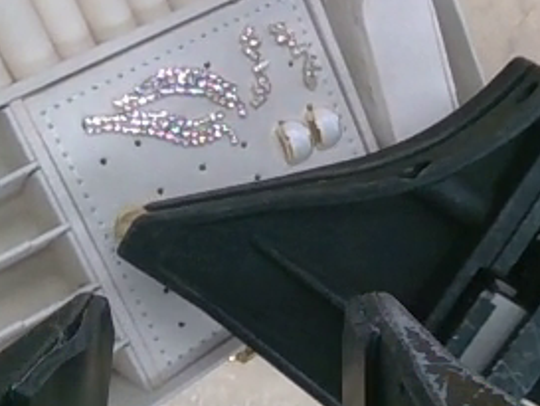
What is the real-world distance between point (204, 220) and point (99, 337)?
0.092 meters

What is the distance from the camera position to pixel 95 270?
0.833 ft

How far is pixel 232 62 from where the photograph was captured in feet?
0.902

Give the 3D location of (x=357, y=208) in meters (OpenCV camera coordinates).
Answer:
(0.022, 0.001, 0.216)

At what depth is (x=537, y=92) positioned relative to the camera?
19.9cm

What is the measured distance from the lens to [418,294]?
217mm

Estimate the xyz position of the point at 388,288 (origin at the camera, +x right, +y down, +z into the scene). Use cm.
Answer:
(3.0, 2.2, 21.9)

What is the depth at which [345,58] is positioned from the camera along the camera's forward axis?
0.980 ft

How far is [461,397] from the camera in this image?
98mm

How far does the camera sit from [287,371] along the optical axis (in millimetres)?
227

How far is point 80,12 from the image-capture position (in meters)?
0.257

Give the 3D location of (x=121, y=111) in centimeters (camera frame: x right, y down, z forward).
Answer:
(-4.5, -2.8, 25.6)

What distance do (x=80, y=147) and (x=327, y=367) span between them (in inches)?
3.76

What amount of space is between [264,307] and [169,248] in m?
0.030

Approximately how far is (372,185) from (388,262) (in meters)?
0.021

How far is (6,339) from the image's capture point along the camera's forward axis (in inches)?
9.95
